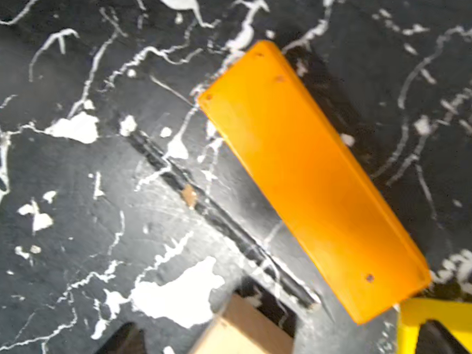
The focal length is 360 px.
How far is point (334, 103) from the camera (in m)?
0.121
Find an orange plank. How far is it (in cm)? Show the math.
Location: (259, 106)
Opposite edges: (231, 67), (400, 301)
Apparent span = √((400 - 231)² + (301 - 67)²) = 289 px
Real span ≈ 8.5 cm
Depth = focal length × real span / apparent span = 360 × 8.5 / 289 = 10.6 cm
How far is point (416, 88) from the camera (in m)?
0.115
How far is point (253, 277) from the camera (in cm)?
13.8
